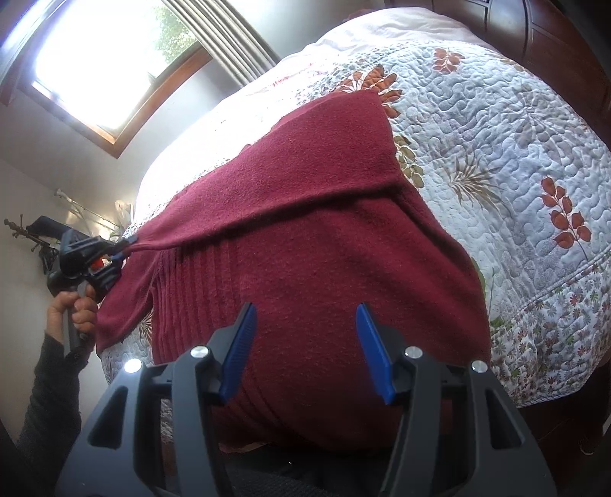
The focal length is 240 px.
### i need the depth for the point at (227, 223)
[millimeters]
About 259 millimeters

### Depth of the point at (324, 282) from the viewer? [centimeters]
About 20.8 centimeters

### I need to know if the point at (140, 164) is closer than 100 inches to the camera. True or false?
True

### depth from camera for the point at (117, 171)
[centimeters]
About 165.7 centimeters

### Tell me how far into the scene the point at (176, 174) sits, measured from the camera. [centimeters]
About 97.3 centimeters

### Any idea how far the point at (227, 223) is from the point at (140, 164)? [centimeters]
About 225.8 centimeters

